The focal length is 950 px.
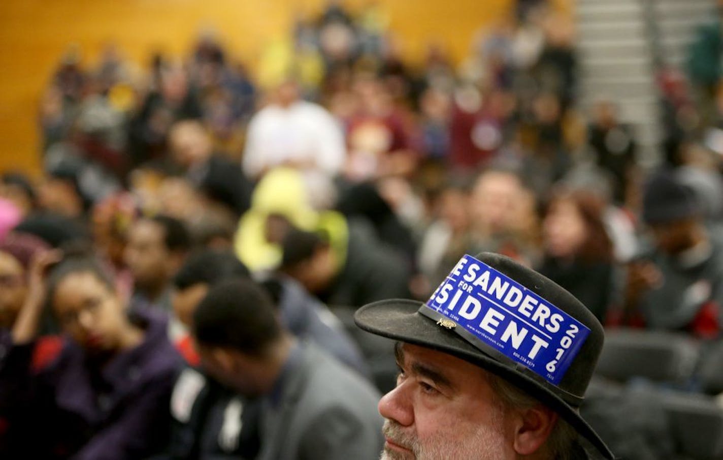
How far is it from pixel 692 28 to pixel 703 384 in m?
10.2

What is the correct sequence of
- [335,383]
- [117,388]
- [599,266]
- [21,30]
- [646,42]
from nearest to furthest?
1. [335,383]
2. [117,388]
3. [599,266]
4. [646,42]
5. [21,30]

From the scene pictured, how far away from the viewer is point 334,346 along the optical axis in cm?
352

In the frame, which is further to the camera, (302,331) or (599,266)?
(599,266)

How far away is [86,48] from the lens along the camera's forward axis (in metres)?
16.0

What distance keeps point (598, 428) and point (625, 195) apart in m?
7.88

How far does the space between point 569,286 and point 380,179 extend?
3247 mm

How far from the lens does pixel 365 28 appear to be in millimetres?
14516

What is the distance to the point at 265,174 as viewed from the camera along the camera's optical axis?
25.1 ft

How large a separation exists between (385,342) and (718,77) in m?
9.10

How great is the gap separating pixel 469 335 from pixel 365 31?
43.4ft

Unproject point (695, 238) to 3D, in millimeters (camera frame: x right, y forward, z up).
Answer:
(1542, 4402, -40)

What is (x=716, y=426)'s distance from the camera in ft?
9.59

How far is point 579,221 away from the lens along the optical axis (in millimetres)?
4633

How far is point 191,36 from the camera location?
16.2 metres

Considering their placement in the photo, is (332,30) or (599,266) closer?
(599,266)

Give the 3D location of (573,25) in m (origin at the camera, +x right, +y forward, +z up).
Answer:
(3.16, 14.23, 3.04)

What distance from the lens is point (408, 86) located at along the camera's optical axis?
43.3 ft

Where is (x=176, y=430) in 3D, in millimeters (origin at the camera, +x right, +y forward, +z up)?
(-639, 3295, -691)

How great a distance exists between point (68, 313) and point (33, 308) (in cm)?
36

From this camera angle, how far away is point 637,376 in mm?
3770

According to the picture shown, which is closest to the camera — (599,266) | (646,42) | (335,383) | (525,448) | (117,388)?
(525,448)

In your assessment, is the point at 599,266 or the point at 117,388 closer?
the point at 117,388
